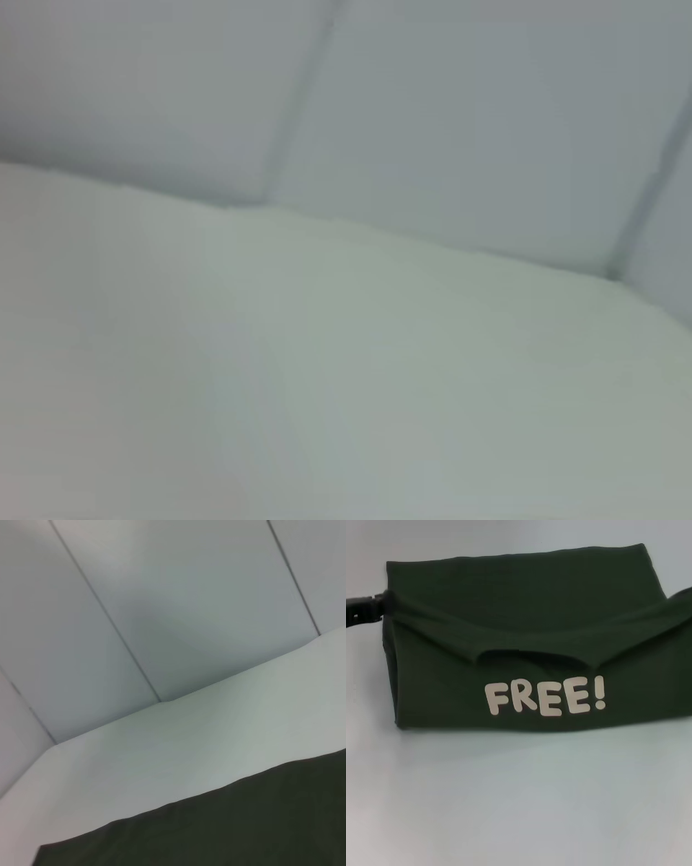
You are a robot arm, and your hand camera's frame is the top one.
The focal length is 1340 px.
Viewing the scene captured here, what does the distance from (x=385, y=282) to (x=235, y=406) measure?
29.8 centimetres

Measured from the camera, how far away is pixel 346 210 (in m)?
1.037

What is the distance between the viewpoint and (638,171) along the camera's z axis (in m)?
1.190

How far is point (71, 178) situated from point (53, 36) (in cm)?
9.2

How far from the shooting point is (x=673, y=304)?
118.3cm

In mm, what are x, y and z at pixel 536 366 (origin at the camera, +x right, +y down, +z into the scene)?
(128, 72, 908)

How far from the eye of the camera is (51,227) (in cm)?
79.1

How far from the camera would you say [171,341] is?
70.6cm

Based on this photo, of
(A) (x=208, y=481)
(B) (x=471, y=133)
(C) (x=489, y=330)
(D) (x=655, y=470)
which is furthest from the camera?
(B) (x=471, y=133)

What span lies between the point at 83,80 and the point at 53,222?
5.11 inches

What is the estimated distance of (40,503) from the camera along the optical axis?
51.6 centimetres

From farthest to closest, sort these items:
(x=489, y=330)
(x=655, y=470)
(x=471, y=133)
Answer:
1. (x=471, y=133)
2. (x=489, y=330)
3. (x=655, y=470)

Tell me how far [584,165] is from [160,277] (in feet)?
1.615

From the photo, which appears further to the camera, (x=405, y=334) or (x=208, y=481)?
(x=405, y=334)

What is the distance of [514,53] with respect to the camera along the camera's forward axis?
1.058 metres

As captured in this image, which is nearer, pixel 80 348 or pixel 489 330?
pixel 80 348

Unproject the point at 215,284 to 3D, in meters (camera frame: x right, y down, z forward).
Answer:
(-0.079, 0.015, 0.812)

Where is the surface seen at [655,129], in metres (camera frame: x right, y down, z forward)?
(0.268, -0.113, 1.178)

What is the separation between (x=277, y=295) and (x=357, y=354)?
71mm

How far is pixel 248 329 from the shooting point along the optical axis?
0.766 meters

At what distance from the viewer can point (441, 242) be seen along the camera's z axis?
110.0 centimetres

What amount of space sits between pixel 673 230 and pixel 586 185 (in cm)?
9.4

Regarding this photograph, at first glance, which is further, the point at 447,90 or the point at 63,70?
the point at 447,90
